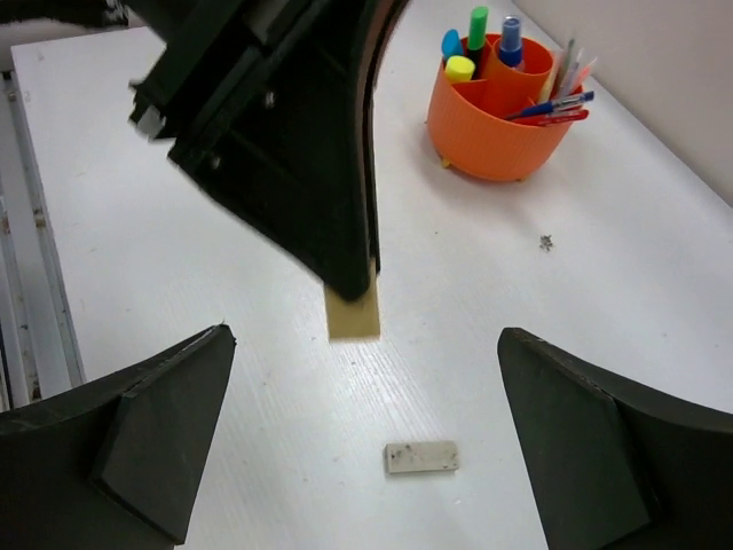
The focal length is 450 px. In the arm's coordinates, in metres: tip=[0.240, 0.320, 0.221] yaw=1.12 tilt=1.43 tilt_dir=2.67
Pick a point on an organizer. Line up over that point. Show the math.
Organizer: at (501, 139)
Where the gripper would land: (324, 460)
Offset right in the image ≈ 0.149 m
Offset up in the image ≈ 0.280 m
Image right, in the arm's axes = (cos(yaw), sin(yaw)) = (cos(1.12), sin(1.12)) = (0.436, 0.900)
Image up, in the arm's axes = (-sin(yaw), cos(yaw)) = (-0.900, 0.436)
Move = offset right × image right + offset up × image up = 0.149 × (0.436, 0.900) + 0.280 × (-0.900, 0.436) = (-0.187, 0.256) m
Target = tip + move = (0.240, 0.320) + (-0.187, 0.256) = (0.053, 0.576) m
Length of the move = √((-0.187)² + 0.256²) = 0.317 m
Lined up before moving (within 0.02 m)? 0.317 ≥ 0.02, so no
